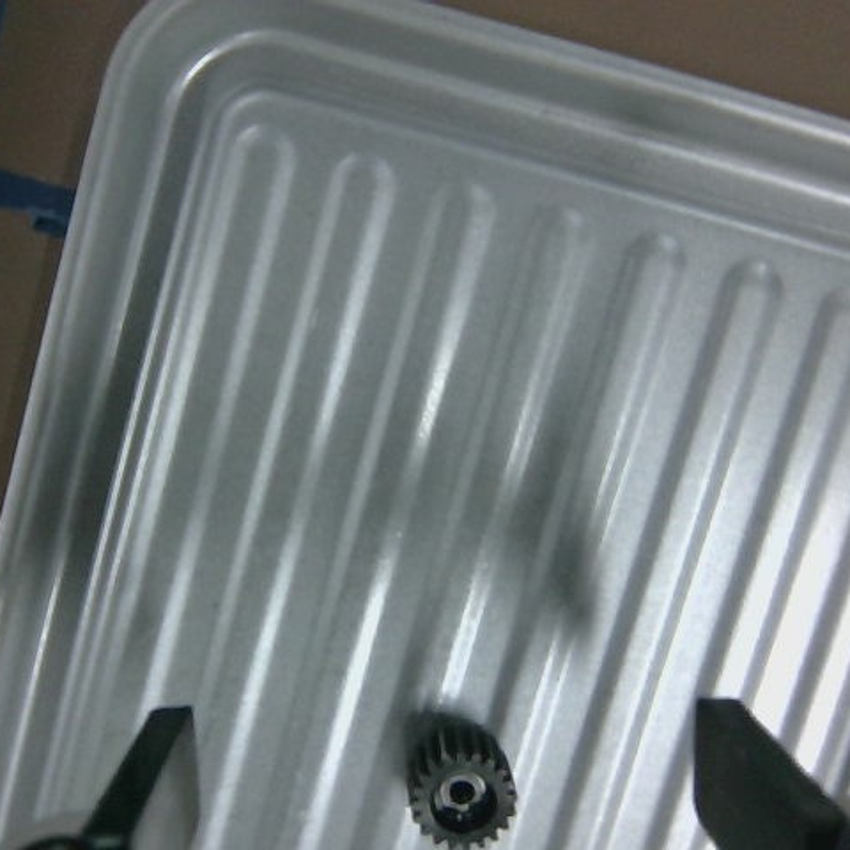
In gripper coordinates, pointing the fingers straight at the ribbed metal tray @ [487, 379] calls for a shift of 1 cm to the right and 7 cm up.
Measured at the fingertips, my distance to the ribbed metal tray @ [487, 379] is 7 cm.
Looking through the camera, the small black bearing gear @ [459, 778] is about 17 cm away.
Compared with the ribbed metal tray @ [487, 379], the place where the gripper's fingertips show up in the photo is lower.
